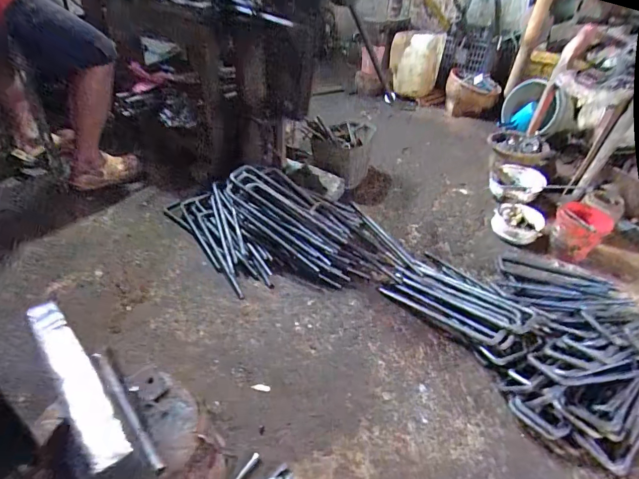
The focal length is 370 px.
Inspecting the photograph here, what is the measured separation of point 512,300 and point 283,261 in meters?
0.67

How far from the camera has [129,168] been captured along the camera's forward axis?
1531 mm

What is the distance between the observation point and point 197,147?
5.092ft

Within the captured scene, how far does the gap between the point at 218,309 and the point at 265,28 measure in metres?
0.87

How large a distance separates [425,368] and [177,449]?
2.026 ft

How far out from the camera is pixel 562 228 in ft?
4.26

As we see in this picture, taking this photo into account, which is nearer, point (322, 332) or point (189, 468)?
point (189, 468)

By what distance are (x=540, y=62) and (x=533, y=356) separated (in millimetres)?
1843

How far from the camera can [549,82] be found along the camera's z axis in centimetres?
171.4

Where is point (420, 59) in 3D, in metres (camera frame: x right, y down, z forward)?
(0.541, -0.967, 2.004)

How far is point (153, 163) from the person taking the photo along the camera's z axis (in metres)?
1.69

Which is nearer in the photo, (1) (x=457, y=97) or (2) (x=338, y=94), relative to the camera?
(1) (x=457, y=97)

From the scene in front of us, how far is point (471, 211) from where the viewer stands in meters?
1.54

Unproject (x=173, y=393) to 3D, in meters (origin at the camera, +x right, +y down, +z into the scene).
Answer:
(-0.246, 0.260, 0.631)

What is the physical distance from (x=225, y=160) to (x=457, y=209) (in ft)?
3.19

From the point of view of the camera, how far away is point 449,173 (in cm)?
168.7

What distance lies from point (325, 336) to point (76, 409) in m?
0.63

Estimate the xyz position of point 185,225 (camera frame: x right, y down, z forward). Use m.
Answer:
(-0.479, -0.050, 1.340)

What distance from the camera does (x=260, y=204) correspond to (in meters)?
1.20

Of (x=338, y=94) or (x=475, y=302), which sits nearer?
(x=475, y=302)

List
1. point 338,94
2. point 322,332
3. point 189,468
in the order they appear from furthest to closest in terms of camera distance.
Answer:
1. point 338,94
2. point 322,332
3. point 189,468

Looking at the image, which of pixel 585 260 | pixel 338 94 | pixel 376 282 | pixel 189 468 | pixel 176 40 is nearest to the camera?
pixel 189 468

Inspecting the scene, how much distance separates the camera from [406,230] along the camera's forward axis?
1363mm
